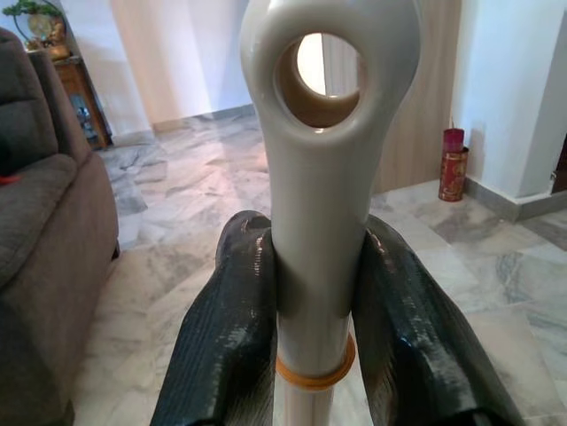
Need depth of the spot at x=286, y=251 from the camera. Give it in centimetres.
7.7 centimeters

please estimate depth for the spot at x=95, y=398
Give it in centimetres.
98.8 centimeters

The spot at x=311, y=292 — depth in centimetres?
8.1 centimeters

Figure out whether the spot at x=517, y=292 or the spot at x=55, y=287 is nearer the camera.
the spot at x=55, y=287

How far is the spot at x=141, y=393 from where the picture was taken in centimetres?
98.0 centimeters

